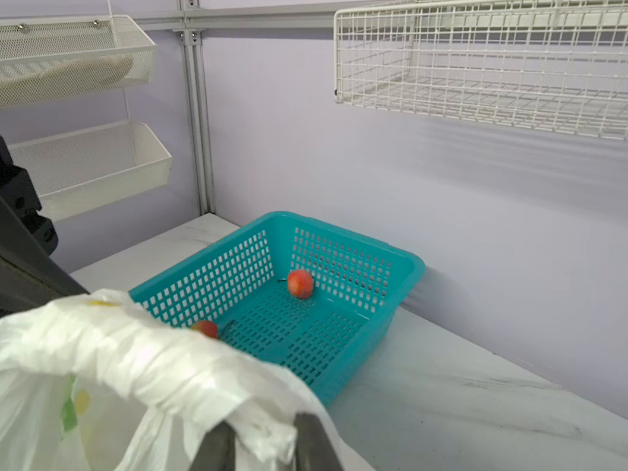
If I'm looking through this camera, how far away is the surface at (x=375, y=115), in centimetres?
58 cm.

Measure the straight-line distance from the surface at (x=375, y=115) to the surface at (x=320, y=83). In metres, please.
0.11 m.

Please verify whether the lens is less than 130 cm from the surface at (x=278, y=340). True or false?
True.

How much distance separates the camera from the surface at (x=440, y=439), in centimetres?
46 cm.

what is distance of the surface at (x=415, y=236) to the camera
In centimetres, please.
61 cm.

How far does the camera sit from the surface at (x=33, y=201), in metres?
0.19 m.

